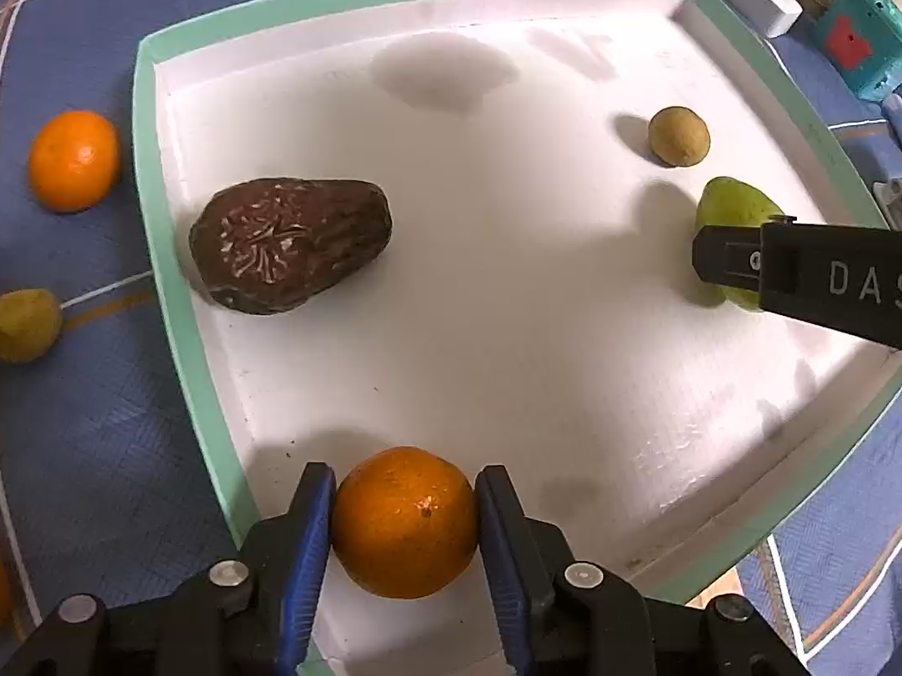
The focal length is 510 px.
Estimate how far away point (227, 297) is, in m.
0.127
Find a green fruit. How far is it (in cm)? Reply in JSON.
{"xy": [735, 210], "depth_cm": 14.2}
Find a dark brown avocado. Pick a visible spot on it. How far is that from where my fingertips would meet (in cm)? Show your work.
Where the fingertips would meet: pixel (396, 474), depth ≈ 13.1 cm
Dark brown avocado: pixel (290, 244), depth ≈ 12.5 cm
Forward = object depth - fingertip depth = 12.5 - 13.1 = -0.6 cm
Right of the fingertips ≈ -2.7 cm
Down from the fingertips ≈ -5.9 cm
Total distance = √(forward² + right² + down²) = √((-0.6)² + (-2.7)² + (-5.9)²) = 6.5 cm
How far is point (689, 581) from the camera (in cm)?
11.2
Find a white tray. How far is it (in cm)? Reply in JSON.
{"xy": [157, 156], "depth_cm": 14.0}
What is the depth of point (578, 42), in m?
0.202
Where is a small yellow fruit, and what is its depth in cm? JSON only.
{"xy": [24, 325], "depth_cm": 12.3}
